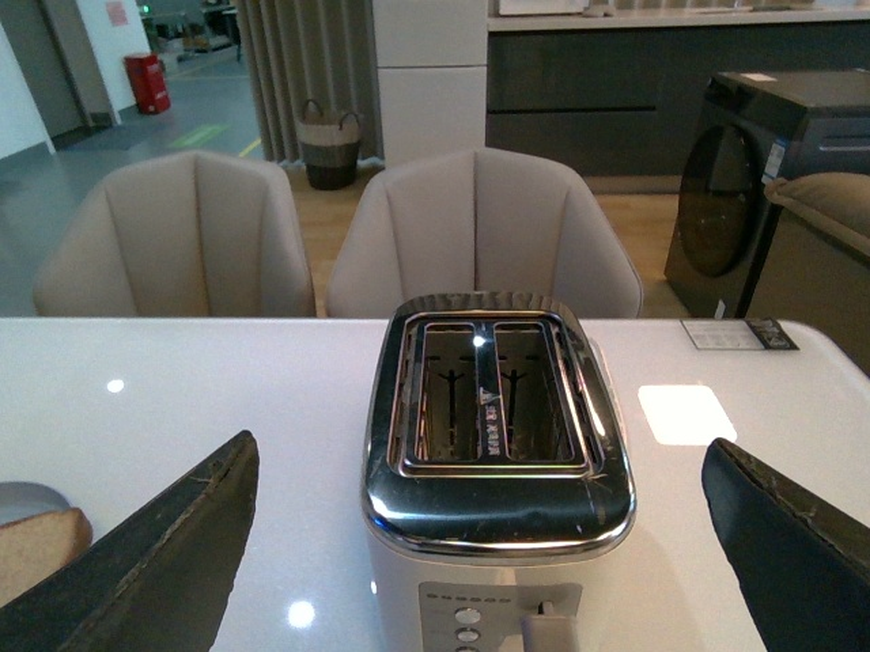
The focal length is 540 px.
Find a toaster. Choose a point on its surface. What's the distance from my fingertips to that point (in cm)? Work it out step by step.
Where the fingertips would meet: pixel (477, 453), depth ≈ 10.0 cm
Toaster: pixel (498, 469), depth ≈ 29.5 cm
Forward = object depth − fingertip depth = 29.5 − 10.0 = 19.5 cm
Right of the fingertips ≈ 2.7 cm
Down from the fingertips ≈ 5.3 cm
Distance = √(forward² + right² + down²) = √(19.5² + 2.7² + 5.3²) = 20.4 cm
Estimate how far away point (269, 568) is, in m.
0.46
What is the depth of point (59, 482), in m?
0.54
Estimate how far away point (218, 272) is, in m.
0.97
